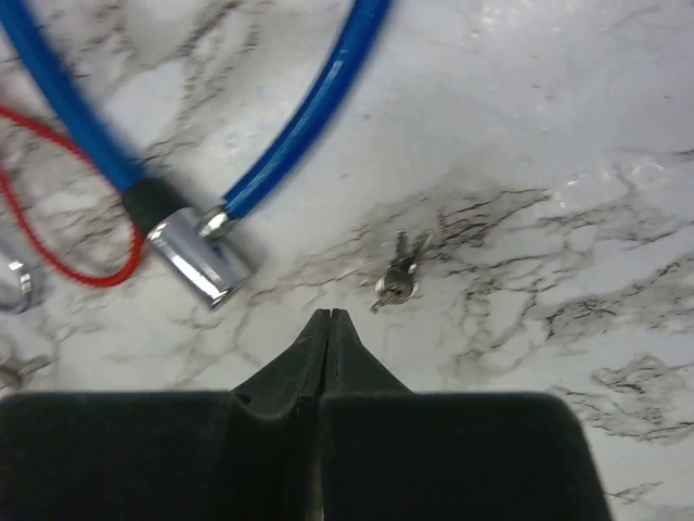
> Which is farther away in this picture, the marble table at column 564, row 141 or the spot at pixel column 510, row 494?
I'd go with the marble table at column 564, row 141.
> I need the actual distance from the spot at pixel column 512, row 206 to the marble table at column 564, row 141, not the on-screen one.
About 2.7 cm, straight-line.
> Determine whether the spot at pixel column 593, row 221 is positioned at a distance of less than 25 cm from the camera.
yes
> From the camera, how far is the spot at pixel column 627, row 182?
That's 14.3 cm.
